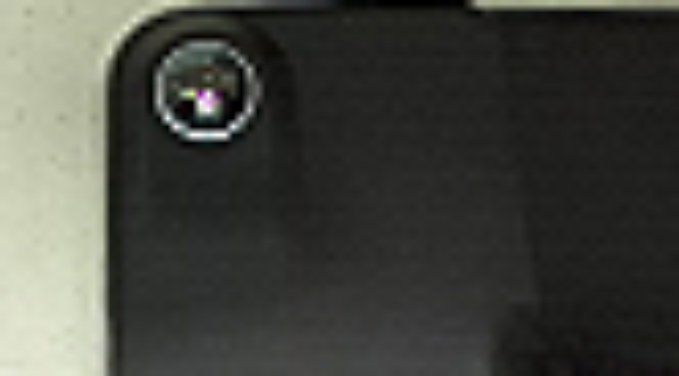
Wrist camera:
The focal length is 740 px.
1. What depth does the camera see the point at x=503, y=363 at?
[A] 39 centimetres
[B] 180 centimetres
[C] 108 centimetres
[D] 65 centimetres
A
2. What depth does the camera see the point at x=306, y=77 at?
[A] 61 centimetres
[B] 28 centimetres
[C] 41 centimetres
C
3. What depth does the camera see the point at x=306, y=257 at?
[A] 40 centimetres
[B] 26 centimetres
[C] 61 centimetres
A
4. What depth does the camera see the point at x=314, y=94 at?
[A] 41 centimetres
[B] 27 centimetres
A
